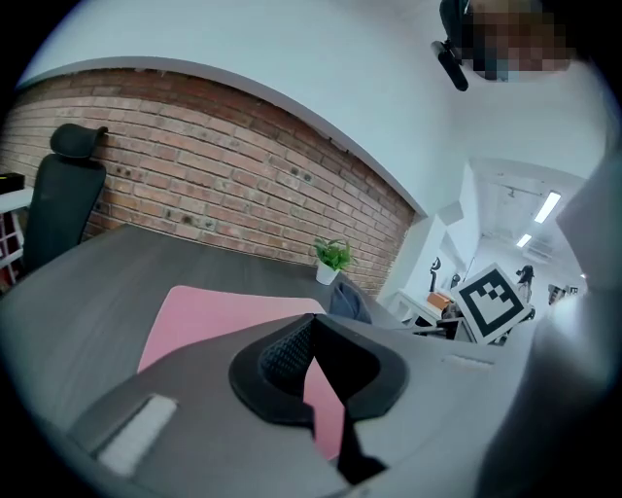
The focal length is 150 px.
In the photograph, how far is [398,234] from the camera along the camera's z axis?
1146 millimetres

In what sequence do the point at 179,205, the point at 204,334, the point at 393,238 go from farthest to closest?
the point at 393,238, the point at 179,205, the point at 204,334

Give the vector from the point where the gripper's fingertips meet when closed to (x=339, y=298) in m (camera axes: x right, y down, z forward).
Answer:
(0.033, 0.026, 0.101)

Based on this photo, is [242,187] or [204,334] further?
[242,187]

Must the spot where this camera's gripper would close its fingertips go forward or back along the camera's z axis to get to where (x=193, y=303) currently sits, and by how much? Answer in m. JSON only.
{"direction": "forward", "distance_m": 0.161}

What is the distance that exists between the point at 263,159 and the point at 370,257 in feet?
3.106

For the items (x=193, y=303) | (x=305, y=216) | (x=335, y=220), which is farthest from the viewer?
(x=335, y=220)

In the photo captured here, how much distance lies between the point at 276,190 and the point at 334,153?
36.7cm

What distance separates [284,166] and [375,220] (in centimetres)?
69.3

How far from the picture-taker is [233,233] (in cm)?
61.7

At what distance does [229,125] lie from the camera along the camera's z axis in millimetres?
459

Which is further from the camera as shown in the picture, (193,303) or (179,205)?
(179,205)

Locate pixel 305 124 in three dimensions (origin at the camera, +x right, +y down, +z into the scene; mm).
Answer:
(-31, -575, 579)

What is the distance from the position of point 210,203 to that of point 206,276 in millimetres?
328

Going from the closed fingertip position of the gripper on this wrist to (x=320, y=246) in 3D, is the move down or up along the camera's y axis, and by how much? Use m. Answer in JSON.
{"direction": "up", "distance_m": 0.047}

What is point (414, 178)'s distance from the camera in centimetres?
82.6

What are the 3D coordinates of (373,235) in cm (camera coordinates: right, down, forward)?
(44.3, -6.7, 100.9)

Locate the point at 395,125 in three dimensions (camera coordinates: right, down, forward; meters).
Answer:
(0.479, -0.690, 0.641)

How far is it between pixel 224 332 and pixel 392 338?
31.5 centimetres

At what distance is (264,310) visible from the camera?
0.363 m

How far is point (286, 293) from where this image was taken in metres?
0.487

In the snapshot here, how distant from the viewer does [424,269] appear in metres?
1.181

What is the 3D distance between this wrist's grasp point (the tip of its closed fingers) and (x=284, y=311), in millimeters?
324

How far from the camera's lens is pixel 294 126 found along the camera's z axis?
567 millimetres

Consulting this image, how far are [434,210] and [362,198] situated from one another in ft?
2.400

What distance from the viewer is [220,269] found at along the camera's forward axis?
0.450 metres

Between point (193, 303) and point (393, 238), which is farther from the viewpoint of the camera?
point (393, 238)
